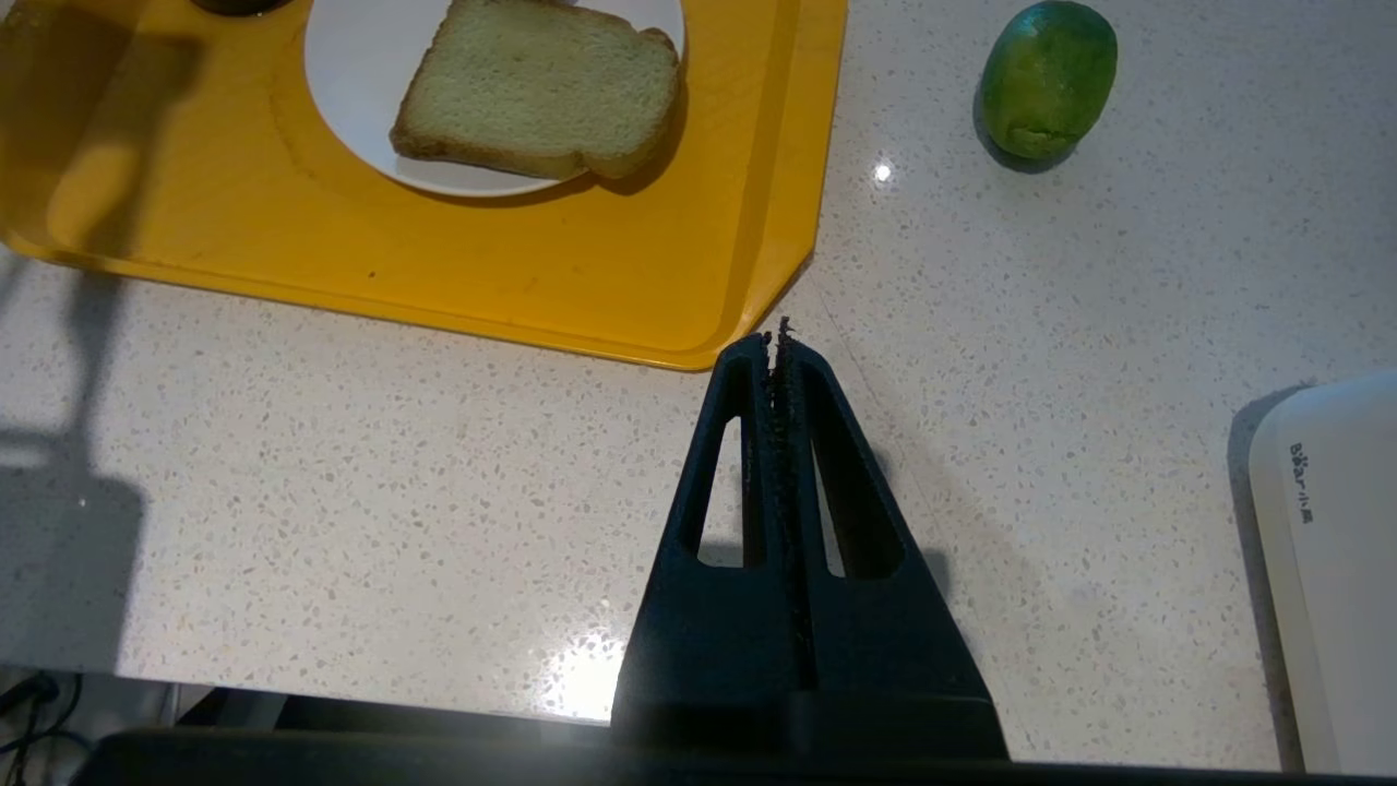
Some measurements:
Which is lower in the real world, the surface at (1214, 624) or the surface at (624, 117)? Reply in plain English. The one that's lower is the surface at (1214, 624).
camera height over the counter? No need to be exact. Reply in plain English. The camera is 0.33 metres above the counter.
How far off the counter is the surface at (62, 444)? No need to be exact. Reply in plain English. Relative to the counter, the height of the surface at (62, 444) is 0.00 metres.
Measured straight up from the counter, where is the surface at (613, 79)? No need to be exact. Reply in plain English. Measured up from the counter, the surface at (613, 79) is at 0.03 metres.
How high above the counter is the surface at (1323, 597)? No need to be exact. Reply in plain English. Measured up from the counter, the surface at (1323, 597) is at 0.04 metres.
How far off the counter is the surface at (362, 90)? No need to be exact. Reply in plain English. The surface at (362, 90) is 0.03 metres above the counter.
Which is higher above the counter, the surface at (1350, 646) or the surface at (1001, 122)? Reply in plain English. Of the surface at (1350, 646) and the surface at (1001, 122), the surface at (1350, 646) is higher.
